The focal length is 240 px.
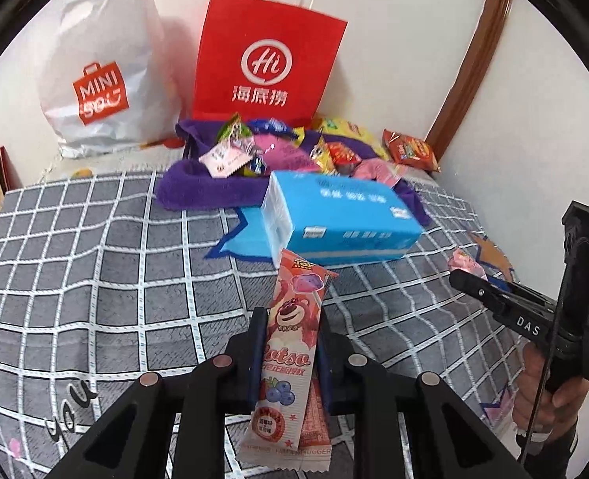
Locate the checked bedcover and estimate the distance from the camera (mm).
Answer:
(95, 286), 150 mm

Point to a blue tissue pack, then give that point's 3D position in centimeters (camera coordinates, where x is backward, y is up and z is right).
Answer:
[339,219], at (-20.7, 1.7, 3.9)

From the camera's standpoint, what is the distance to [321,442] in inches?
2.61

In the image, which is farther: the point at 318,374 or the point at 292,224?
the point at 292,224

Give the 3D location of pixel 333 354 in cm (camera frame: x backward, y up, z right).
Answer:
(-8.2, -4.3, 1.5)

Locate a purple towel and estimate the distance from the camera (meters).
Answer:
[206, 191], 0.239 meters

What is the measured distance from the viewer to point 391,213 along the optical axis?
0.239m

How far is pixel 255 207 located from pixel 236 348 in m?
0.209

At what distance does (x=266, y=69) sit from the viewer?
0.333m

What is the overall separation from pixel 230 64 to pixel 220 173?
20.8cm

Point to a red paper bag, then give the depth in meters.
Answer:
[264,62], 0.322 meters

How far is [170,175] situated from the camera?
0.230m

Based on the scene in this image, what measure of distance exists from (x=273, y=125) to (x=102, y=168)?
0.260m

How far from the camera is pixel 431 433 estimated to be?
40 millimetres

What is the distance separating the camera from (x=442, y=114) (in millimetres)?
583

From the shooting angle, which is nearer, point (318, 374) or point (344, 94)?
point (318, 374)

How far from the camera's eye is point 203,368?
6.9 cm

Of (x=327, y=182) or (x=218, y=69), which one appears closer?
(x=327, y=182)

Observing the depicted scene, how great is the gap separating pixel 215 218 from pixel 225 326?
0.122 metres

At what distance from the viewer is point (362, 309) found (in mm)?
212

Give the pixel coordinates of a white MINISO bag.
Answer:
[99,81]

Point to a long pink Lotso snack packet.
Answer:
(292,342)

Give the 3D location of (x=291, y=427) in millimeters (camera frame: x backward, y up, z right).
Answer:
(-70, -69, -1)
